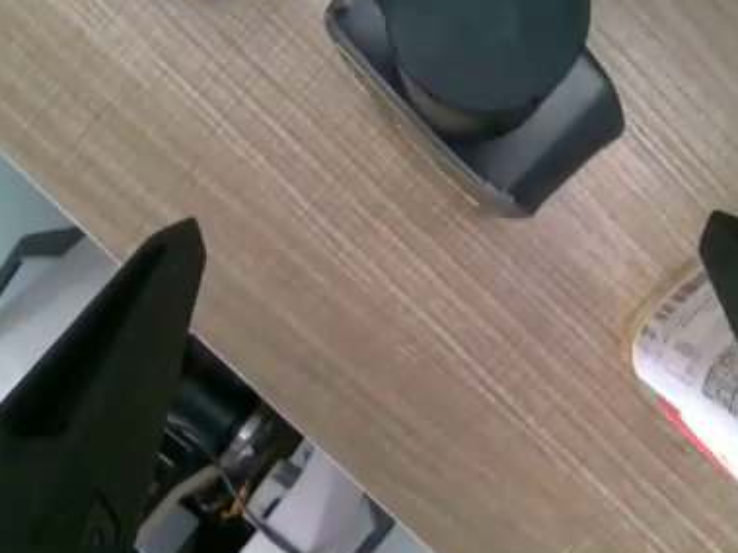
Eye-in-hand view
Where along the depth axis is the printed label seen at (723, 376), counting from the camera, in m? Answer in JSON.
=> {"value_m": 0.155}
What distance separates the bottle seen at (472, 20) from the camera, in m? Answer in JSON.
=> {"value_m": 0.112}
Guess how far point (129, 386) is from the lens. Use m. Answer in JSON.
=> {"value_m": 0.090}
